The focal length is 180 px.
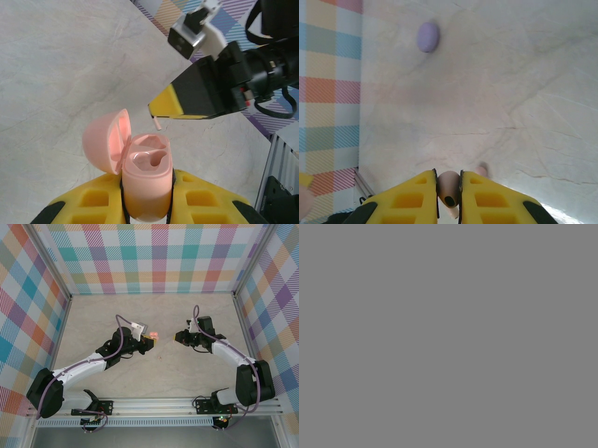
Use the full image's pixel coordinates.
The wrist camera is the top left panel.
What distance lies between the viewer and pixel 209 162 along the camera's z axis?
0.39 m

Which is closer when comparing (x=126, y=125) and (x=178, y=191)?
(x=178, y=191)

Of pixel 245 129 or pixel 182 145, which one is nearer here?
pixel 182 145

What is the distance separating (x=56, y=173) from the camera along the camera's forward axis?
247mm

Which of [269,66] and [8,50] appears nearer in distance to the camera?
[269,66]

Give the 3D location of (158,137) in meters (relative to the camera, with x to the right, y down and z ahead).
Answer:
(0.006, 0.013, 0.095)

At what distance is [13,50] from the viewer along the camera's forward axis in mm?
325

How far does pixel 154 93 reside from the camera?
43.9cm

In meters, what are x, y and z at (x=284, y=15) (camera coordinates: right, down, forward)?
(0.139, -0.099, 0.184)

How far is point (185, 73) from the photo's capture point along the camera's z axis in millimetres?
190

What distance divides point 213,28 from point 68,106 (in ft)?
0.82

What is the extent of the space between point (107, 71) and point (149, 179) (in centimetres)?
37.1

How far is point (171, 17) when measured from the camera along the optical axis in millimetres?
689

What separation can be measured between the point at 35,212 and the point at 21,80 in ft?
0.67

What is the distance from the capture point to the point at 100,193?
0.07 metres

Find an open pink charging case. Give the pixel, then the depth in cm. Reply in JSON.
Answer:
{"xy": [145, 191], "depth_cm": 6.5}

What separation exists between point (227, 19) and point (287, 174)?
0.49 metres

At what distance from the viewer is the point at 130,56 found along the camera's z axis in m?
0.48
